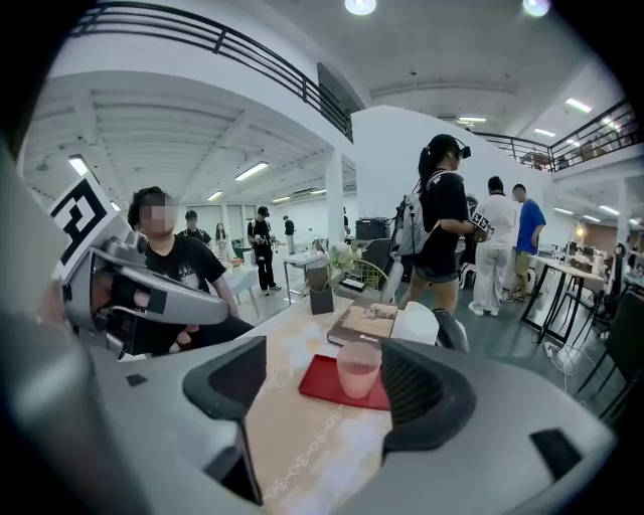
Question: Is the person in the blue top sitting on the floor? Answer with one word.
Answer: No

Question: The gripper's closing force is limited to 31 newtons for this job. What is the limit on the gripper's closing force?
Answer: 31 newtons

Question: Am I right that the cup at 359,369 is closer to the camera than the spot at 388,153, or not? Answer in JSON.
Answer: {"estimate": true}

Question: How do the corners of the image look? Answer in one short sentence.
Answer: The corners are dark, with the scene fading to black around the edges.

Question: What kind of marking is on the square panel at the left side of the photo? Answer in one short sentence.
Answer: It has a blocky black and white marker pattern.

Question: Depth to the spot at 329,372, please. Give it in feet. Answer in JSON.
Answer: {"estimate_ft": 1.0}

